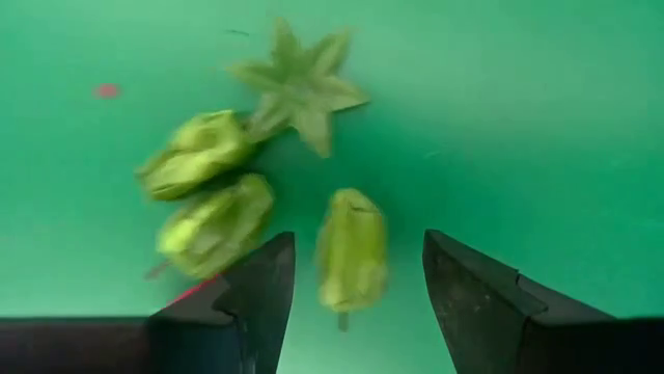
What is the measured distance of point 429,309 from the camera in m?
0.129

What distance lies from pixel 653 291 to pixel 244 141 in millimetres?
152

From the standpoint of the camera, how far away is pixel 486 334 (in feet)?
0.256

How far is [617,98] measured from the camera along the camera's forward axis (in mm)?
109

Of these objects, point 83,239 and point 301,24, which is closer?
point 301,24

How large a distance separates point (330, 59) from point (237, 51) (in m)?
0.035

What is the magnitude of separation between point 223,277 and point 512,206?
0.329 feet

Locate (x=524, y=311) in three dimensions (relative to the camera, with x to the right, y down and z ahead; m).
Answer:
(0.038, 0.024, 0.065)

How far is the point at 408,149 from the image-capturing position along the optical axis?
0.395 ft

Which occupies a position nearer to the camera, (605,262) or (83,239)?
(605,262)

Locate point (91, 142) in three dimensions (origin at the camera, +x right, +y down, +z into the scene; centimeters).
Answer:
(-9.7, -1.8, 13.5)

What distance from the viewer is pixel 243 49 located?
120 millimetres

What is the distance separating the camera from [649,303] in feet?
0.391

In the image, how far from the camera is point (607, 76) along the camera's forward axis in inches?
4.26

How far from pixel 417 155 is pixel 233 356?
0.089m

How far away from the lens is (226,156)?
0.359 ft

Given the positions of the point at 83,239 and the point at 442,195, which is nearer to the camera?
the point at 442,195
